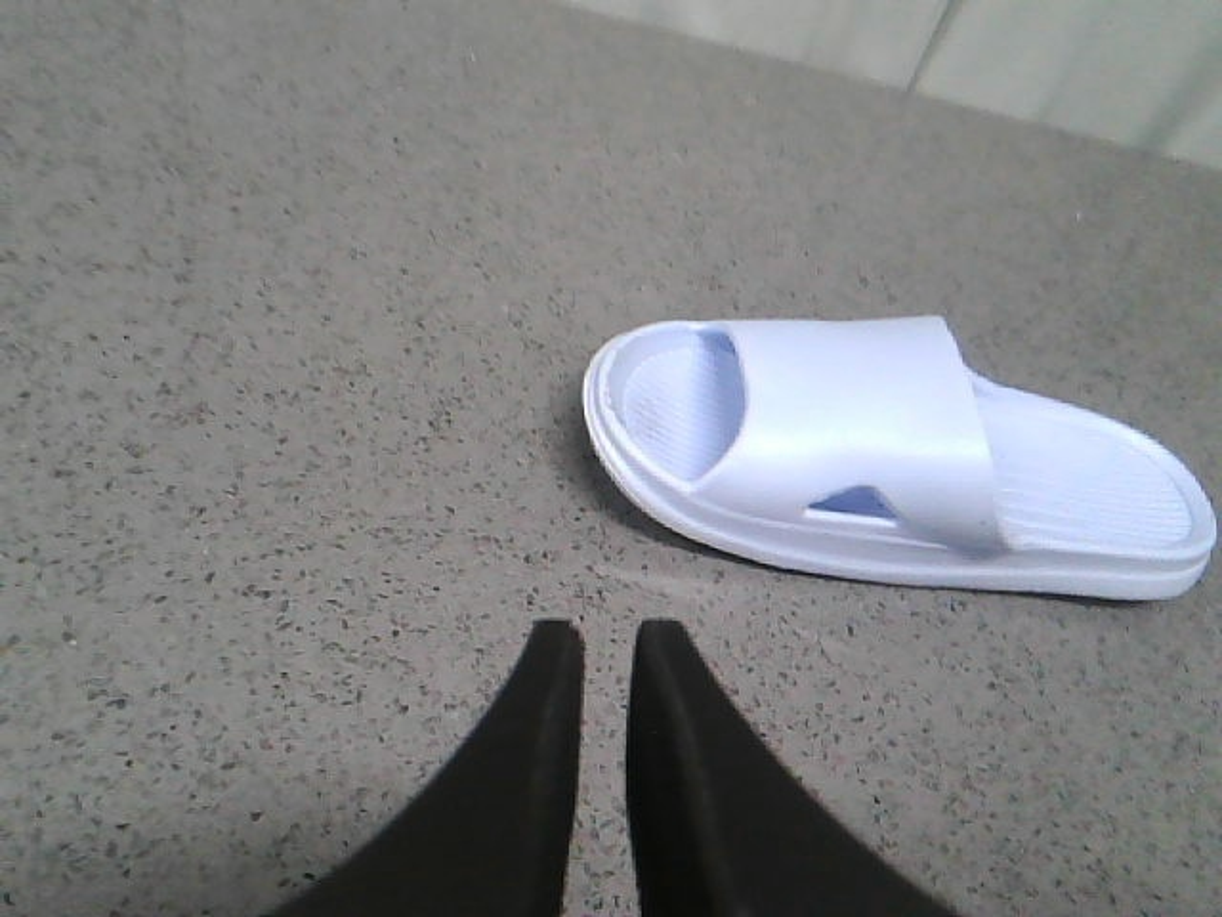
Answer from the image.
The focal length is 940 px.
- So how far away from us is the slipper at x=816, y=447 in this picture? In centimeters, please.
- about 29.3 cm
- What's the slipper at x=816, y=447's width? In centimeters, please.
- about 9.5 cm
